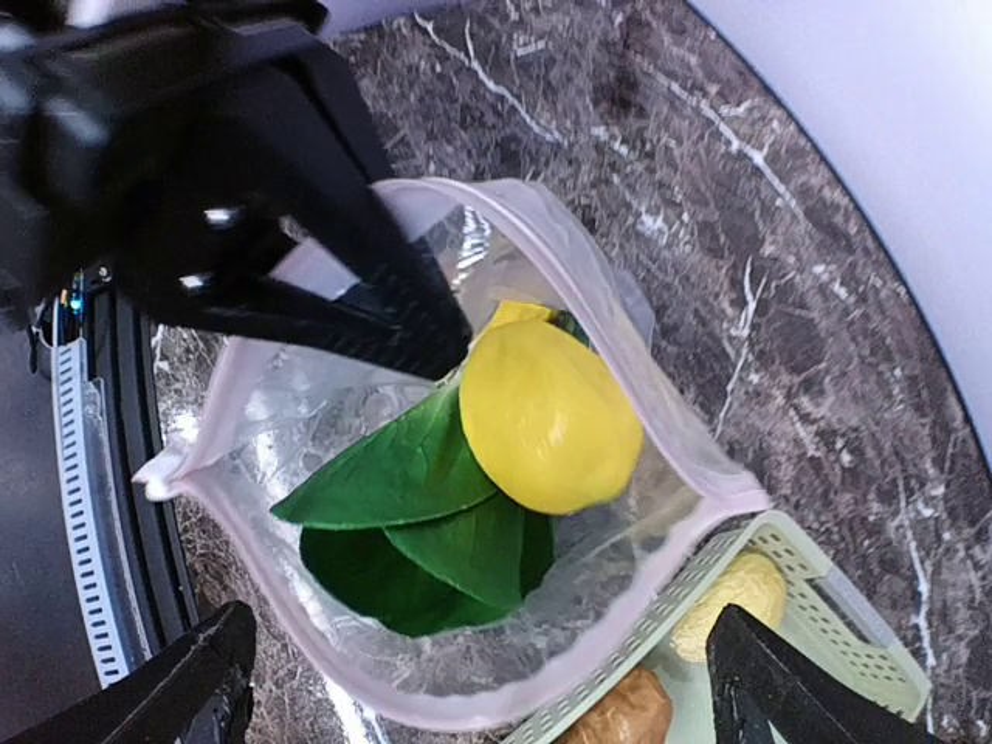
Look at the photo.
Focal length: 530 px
**Question:** If the gripper ignored the item closer to the image's top edge, which of the brown potato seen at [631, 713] or the lemon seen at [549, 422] would it pick?
**Answer:** the brown potato

**Question:** Nudging the brown potato sideways with fingers on its left side in the camera's view: away from the gripper or toward the gripper?
**Answer:** away from the gripper

**Question:** If both were the same real size, which would look smaller in the photo: the lemon or the brown potato?
**Answer:** the brown potato

